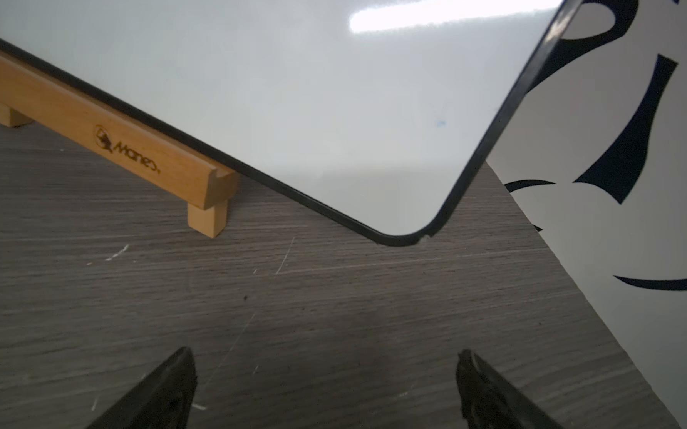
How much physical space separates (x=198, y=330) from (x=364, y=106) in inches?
5.14

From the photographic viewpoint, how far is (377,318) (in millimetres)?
158

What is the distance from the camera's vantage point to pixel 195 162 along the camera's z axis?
0.124m

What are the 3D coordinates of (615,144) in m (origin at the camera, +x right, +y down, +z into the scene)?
(0.252, -0.060, 0.248)

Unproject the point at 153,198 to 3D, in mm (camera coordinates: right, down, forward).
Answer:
(-126, -10, 167)

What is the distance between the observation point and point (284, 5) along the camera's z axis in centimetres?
10.5

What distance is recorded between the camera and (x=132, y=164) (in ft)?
0.414

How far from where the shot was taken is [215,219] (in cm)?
15.1

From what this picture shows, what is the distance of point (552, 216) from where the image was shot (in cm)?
29.5

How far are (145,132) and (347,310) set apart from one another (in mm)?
139

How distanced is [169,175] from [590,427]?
10.39 inches

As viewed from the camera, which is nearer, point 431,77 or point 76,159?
point 431,77

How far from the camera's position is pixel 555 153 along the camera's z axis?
29.1 cm

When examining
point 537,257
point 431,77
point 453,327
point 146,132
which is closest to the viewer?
point 431,77

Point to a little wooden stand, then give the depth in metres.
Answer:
(98, 132), 0.125 metres

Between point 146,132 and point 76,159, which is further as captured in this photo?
point 76,159

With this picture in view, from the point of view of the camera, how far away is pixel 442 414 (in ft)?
0.448

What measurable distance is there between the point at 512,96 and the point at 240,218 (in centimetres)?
15.9
